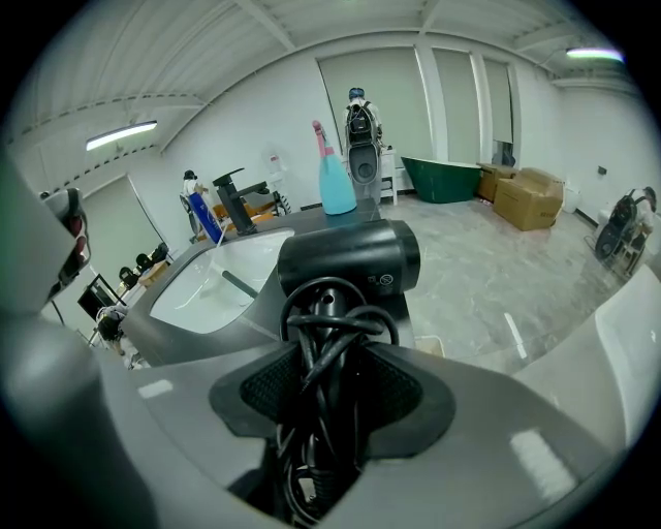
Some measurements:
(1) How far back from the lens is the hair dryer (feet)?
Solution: 0.4 feet
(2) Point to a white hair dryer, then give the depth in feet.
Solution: Not in the image
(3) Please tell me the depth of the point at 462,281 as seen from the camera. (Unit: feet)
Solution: 3.1 feet
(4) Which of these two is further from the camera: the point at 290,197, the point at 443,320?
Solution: The point at 290,197
